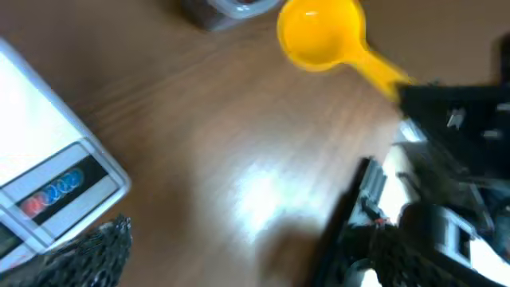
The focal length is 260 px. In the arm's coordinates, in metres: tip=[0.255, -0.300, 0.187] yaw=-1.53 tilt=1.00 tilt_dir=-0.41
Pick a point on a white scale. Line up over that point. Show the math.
White scale: at (64, 180)
Spot straight below the gripper: (137, 244)
Error right in the image ≈ -0.069 m
Error up in the image ≈ 0.048 m
Image right, in the arm's axes = (cos(yaw), sin(yaw)) = (cos(-1.53), sin(-1.53)) = (0.041, -0.999)
Image up, in the arm's axes = (-sin(yaw), cos(yaw)) = (0.999, 0.041)
Move = error right × image right + error up × image up = -0.069 × (0.041, -0.999) + 0.048 × (0.999, 0.041) = (0.045, 0.071) m
New position = tip + move = (0.255, -0.300) + (0.045, 0.071) = (0.300, -0.229) m
Distance to move = √(0.045² + 0.071²) = 0.084 m
Already lined up (within 0.02 m)? 0.084 ≥ 0.02, so no
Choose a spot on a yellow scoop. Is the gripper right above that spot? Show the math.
Yellow scoop: at (321, 24)
Spot straight below the gripper: (137, 244)
Error right in the image ≈ 0.081 m
Error up in the image ≈ 0.174 m
Image right, in the arm's axes = (cos(yaw), sin(yaw)) = (cos(-1.53), sin(-1.53)) = (0.041, -0.999)
Image up, in the arm's axes = (-sin(yaw), cos(yaw)) = (0.999, 0.041)
Move = error right × image right + error up × image up = 0.081 × (0.041, -0.999) + 0.174 × (0.999, 0.041) = (0.177, -0.074) m
New position = tip + move = (0.255, -0.300) + (0.177, -0.074) = (0.432, -0.374) m
Distance to move = √(0.177² + (-0.074)²) = 0.192 m
Lined up (within 0.02 m)? 0.192 ≥ 0.02, so no
